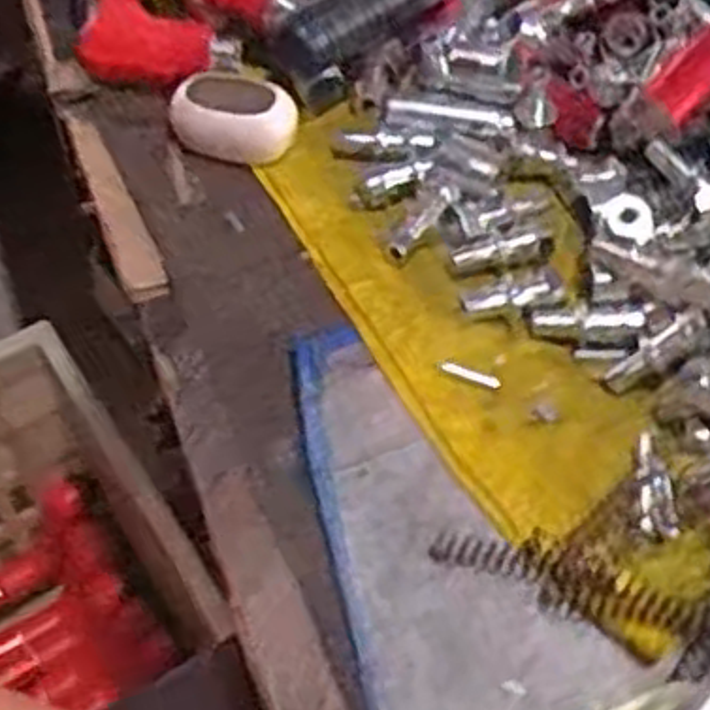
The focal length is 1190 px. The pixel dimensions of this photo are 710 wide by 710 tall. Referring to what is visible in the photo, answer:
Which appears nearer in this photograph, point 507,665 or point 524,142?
point 507,665

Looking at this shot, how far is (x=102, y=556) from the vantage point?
0.969 m

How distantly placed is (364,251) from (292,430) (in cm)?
10.7

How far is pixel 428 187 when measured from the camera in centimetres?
58.9

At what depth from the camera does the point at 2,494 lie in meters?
1.031

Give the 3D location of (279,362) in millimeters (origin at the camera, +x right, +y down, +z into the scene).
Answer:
(-34, 3, 541)

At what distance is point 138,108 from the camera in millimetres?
625

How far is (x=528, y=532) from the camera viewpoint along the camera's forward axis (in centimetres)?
48.9

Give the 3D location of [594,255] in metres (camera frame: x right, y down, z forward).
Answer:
(0.112, -0.047, 0.549)

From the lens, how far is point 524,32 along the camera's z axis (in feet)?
2.057

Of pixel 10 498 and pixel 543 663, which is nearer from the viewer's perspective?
pixel 543 663

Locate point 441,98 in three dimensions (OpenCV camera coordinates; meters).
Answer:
(0.046, -0.135, 0.621)

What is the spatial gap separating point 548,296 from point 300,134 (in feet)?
0.531

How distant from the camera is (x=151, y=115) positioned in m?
0.625

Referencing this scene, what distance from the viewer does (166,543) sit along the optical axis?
32.65 inches

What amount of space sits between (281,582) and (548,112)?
0.909ft

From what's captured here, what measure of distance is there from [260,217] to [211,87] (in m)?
0.074

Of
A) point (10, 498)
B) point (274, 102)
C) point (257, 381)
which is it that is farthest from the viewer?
point (10, 498)

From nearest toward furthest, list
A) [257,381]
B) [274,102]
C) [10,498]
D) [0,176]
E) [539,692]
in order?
[539,692] → [257,381] → [274,102] → [10,498] → [0,176]

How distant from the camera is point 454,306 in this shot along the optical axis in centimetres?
56.0

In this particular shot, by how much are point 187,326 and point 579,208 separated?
20.4 centimetres

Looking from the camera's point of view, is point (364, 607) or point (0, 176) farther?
point (0, 176)

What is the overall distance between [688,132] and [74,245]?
3.109 feet
